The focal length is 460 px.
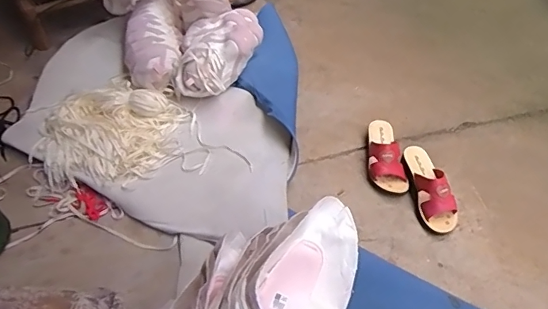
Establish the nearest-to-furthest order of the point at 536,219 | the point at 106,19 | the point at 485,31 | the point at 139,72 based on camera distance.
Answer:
the point at 536,219 < the point at 139,72 < the point at 106,19 < the point at 485,31

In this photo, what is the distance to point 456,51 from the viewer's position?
148.5 cm

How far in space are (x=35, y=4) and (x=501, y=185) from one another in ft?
4.480

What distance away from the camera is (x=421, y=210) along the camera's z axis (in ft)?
3.430

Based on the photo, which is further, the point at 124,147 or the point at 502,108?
the point at 502,108

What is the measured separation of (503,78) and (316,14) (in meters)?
0.648

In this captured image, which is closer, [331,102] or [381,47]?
[331,102]

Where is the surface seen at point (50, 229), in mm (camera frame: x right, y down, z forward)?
(-502, 169, 1027)

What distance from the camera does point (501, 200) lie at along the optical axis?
1.108 metres

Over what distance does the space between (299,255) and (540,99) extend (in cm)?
101.9

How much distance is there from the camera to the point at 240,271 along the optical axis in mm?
656

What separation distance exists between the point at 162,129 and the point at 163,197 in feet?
0.701

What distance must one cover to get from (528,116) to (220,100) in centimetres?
86.2

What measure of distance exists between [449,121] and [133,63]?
2.867 feet

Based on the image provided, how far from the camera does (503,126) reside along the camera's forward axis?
1261 millimetres

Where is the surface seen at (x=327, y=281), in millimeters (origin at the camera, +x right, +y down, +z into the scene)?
(82, 194, 699)

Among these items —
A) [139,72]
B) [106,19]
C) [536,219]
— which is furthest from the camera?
[106,19]

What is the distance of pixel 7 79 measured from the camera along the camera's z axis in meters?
1.327

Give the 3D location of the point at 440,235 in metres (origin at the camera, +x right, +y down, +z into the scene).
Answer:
(0.376, 0.182, 1.028)

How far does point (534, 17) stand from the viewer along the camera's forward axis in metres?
1.612

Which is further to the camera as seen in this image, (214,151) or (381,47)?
(381,47)

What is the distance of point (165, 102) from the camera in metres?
1.219

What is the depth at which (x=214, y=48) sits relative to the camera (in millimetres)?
1202
